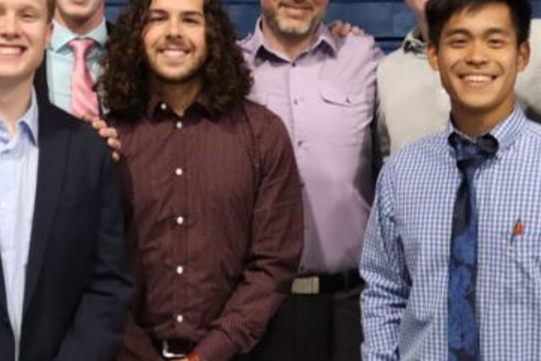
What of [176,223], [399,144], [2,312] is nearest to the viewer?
[2,312]

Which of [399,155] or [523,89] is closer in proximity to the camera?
[399,155]

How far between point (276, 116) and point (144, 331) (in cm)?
58

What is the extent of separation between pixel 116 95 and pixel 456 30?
0.76 metres

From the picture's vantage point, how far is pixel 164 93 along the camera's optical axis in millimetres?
2065

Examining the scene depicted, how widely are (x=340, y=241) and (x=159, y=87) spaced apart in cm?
65

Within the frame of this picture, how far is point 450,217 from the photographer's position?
180cm

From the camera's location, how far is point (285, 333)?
7.41ft

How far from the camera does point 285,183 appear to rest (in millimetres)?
2083

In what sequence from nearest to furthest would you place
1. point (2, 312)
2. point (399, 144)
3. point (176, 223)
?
point (2, 312) → point (176, 223) → point (399, 144)

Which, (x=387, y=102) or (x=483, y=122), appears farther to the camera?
(x=387, y=102)

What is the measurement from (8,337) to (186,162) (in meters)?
0.55

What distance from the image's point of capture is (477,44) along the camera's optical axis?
69.5 inches

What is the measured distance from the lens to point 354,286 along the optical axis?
2.42 m

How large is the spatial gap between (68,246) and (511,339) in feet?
2.75

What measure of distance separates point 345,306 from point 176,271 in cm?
56

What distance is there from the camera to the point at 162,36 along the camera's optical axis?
1.99 meters

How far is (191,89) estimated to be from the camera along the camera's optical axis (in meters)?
2.07

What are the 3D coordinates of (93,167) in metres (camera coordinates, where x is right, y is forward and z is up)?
(-0.36, 1.79, 0.03)

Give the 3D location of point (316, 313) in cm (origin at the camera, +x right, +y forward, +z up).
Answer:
(11, 232, -33)

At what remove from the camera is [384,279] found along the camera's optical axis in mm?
1945

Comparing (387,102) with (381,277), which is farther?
(387,102)

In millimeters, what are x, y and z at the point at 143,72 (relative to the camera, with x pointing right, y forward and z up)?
(-294, 2048, 249)
